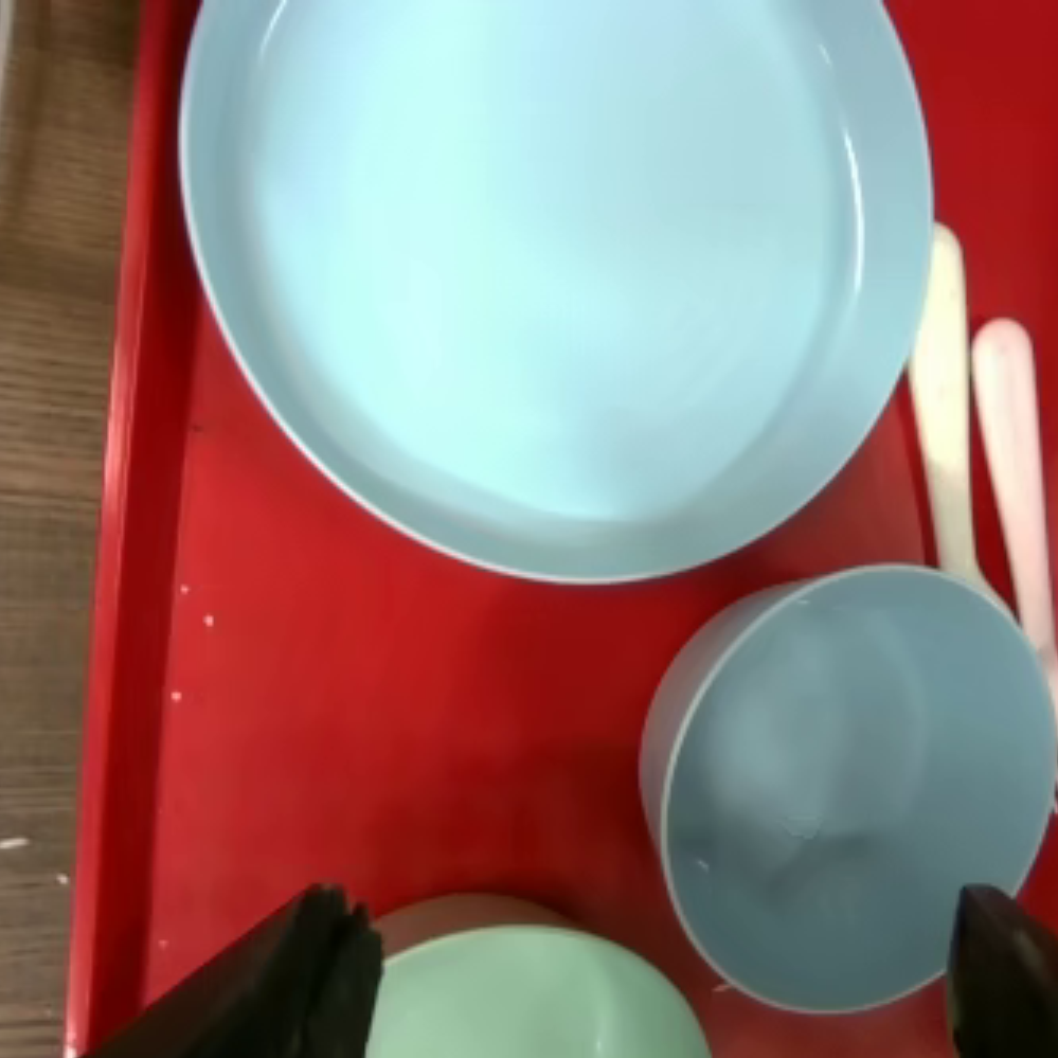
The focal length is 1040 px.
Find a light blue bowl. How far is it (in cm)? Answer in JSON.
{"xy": [846, 751], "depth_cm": 31.0}
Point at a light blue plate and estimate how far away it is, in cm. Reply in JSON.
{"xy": [557, 208], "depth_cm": 25.9}
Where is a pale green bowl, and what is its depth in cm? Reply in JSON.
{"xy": [538, 1037], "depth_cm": 28.3}
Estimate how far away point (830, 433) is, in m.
0.279
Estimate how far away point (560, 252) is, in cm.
26.1
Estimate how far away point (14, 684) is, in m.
0.233
